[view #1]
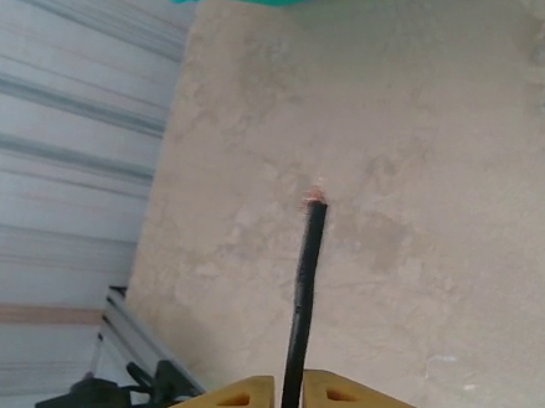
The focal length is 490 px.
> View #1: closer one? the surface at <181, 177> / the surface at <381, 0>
The surface at <381, 0>
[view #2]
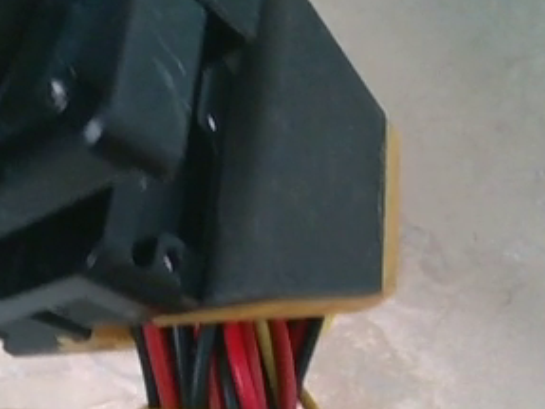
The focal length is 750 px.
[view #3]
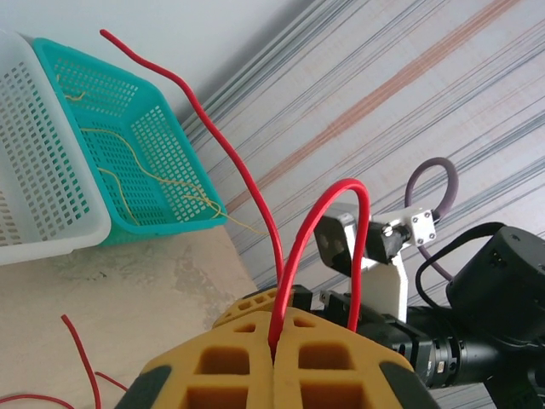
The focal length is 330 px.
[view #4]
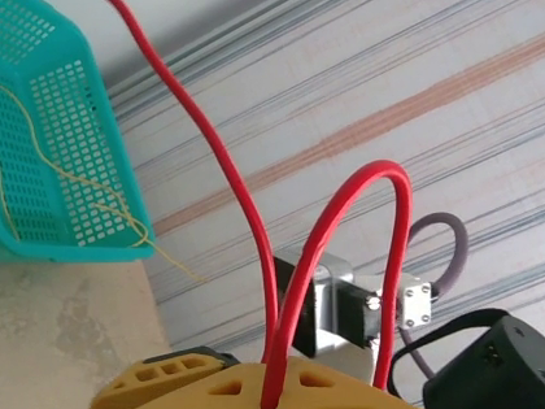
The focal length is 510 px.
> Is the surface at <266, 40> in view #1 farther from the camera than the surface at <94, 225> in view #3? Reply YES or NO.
YES
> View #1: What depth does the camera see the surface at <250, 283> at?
0.467 metres
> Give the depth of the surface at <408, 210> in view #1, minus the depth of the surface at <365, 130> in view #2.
0.198 metres
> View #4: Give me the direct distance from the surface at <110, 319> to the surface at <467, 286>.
0.508 metres
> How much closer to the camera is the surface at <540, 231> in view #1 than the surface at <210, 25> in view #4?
0.627 metres
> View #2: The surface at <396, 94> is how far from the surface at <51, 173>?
0.270 metres
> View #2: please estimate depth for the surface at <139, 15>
0.075 metres
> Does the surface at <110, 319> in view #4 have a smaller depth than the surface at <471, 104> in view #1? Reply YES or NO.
NO
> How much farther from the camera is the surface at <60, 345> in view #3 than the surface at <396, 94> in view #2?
0.050 metres
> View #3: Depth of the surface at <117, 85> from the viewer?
0.644 metres
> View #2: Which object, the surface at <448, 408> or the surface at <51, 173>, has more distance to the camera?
The surface at <448, 408>
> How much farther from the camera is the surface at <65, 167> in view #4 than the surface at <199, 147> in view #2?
0.557 metres
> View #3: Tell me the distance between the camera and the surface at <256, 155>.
0.862 metres
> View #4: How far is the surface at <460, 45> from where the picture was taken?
0.779 metres
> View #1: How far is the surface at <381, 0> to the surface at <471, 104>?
0.133 metres
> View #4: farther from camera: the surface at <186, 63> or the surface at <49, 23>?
The surface at <186, 63>
